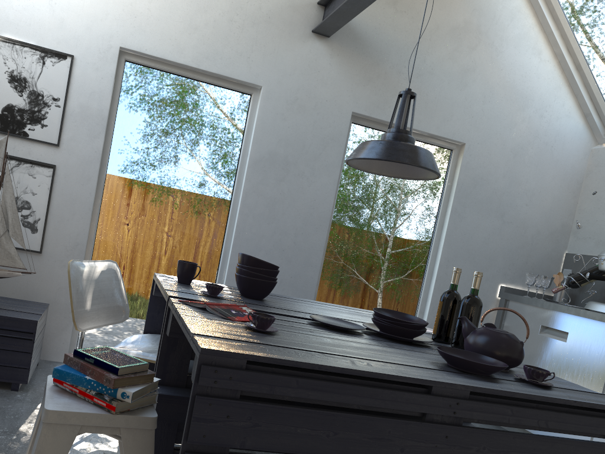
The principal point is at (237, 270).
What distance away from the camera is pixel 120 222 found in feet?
11.7

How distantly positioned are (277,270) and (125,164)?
1558mm

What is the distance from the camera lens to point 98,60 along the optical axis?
10.9ft

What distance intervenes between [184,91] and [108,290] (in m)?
1.63

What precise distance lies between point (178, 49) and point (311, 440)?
286 cm

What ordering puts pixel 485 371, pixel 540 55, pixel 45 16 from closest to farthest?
pixel 485 371 < pixel 45 16 < pixel 540 55

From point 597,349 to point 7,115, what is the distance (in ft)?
13.3

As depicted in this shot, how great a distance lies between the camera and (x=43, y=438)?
147cm

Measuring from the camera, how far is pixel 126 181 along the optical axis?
3.55 metres

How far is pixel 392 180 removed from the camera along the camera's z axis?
3987 mm

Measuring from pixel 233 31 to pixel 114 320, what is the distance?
2.14 m

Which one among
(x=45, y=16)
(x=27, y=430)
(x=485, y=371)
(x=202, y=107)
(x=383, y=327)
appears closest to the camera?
(x=485, y=371)

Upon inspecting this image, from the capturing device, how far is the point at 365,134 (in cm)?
389

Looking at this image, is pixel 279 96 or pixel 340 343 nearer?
pixel 340 343

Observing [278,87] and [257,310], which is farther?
[278,87]

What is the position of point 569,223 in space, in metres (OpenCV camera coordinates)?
(2.77, -0.40, 4.33)

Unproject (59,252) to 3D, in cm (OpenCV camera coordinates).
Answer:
(-118, -13, 341)

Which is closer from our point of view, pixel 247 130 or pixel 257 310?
pixel 257 310

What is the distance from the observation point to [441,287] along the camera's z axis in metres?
4.11

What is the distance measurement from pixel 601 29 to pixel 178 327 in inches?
156

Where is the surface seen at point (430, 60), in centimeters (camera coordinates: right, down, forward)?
(145, -158, 386)

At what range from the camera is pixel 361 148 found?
2298mm

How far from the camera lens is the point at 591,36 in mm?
3875
